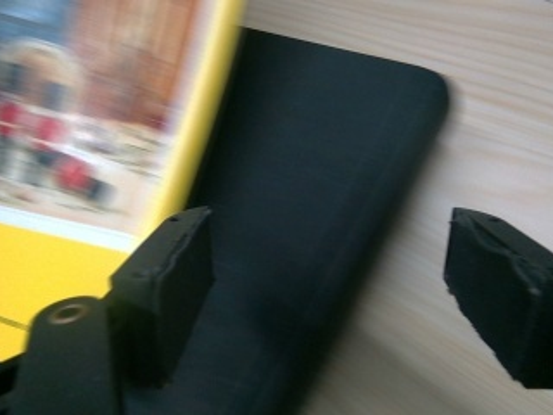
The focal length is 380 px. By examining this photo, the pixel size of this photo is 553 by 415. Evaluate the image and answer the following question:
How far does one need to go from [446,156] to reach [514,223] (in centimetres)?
3.9

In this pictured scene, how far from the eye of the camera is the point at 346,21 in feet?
0.702

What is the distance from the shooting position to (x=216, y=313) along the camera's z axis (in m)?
0.122

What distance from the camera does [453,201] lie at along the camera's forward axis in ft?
0.498

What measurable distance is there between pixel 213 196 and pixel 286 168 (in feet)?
0.104

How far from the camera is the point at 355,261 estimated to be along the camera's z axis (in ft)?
0.385

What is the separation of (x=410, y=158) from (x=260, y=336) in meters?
0.077

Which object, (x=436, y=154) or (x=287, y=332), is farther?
(x=436, y=154)

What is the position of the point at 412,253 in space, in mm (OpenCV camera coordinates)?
(54, 18, 147)

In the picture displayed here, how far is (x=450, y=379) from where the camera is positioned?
12.5 centimetres

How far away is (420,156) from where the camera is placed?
0.131 m

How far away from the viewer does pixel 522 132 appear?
0.514 ft

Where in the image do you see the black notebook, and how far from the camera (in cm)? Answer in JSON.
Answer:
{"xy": [310, 217], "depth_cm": 12.6}

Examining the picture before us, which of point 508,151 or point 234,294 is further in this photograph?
point 508,151

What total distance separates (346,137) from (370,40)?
9.9 centimetres

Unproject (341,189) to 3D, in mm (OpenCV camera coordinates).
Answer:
(22, -6, 126)

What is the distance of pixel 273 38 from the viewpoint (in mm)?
167

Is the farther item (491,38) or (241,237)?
(491,38)
